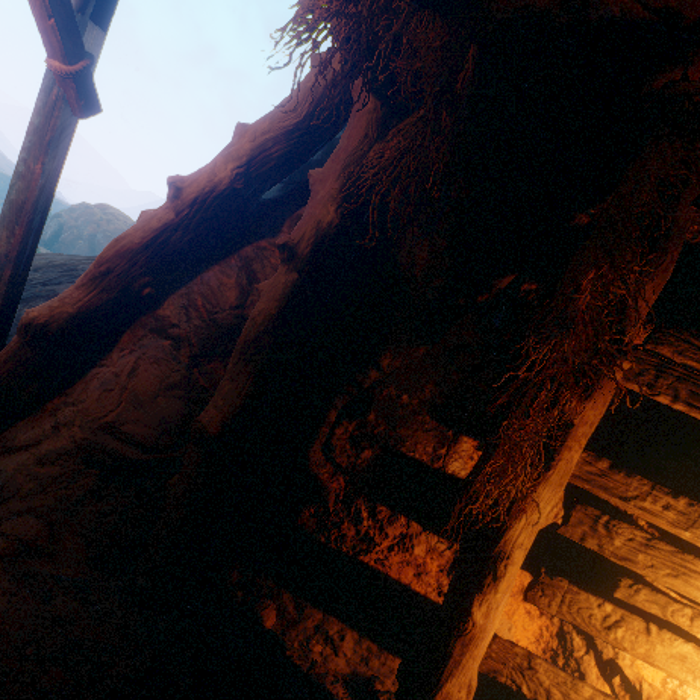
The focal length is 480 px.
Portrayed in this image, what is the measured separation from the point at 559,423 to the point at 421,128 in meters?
1.70

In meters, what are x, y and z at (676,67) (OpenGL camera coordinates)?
(1.80, 1.55, -2.65)

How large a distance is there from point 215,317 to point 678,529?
136 inches

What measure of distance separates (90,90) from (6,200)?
1.11 metres

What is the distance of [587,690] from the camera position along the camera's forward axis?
2.68 meters

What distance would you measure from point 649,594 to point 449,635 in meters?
1.28

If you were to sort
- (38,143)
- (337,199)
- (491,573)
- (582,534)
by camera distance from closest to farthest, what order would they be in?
(491,573) < (582,534) < (337,199) < (38,143)

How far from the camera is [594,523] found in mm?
2816

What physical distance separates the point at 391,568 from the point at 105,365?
270 cm

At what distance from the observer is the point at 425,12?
2.77 metres

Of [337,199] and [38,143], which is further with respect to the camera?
[38,143]

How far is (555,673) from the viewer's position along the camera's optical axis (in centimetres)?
273

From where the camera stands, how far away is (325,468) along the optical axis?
3685 millimetres

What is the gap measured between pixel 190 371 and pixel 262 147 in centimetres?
170

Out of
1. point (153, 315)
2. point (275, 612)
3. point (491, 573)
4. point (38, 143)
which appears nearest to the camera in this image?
point (491, 573)

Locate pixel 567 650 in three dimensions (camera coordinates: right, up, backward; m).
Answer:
(1.62, -2.25, -3.27)

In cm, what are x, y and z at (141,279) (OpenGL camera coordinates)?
(-150, 49, -382)

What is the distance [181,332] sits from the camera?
382 centimetres

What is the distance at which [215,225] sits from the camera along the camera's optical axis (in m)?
3.80

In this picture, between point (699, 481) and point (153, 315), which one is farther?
point (153, 315)

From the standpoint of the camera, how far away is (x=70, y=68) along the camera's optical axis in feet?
13.4

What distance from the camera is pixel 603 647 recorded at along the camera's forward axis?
3107 millimetres
